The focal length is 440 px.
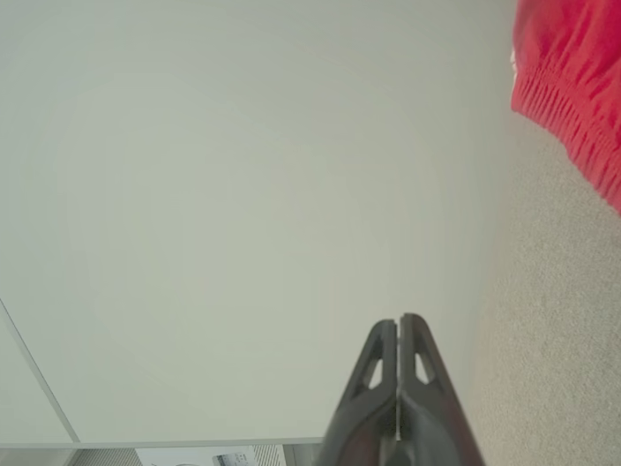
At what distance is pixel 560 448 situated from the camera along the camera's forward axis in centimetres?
26.3

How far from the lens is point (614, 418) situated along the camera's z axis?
19.8 cm

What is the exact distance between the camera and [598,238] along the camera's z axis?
216mm

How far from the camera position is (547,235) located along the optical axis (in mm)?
290

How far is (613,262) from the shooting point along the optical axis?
201mm

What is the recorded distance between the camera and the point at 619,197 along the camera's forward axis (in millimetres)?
113

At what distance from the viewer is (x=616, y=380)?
197mm

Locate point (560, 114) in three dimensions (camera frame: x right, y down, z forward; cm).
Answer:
(8.2, -4.0, 13.3)

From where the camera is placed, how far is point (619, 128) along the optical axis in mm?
108

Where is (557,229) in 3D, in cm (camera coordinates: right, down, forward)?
(16.9, -0.3, 27.4)

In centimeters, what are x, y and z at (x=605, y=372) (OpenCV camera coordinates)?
(15.9, 7.6, 20.7)

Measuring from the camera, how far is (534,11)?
0.139 m
